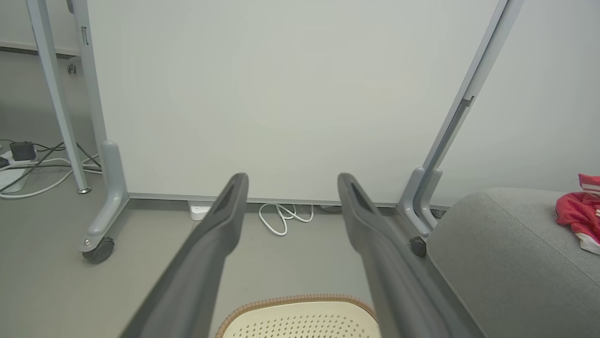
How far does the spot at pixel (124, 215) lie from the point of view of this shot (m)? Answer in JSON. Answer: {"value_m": 0.716}
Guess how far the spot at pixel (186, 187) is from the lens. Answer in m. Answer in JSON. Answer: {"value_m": 0.719}
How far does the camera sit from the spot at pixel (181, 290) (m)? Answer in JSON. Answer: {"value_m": 0.059}
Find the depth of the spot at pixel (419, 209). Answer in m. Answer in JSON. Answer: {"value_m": 0.910}
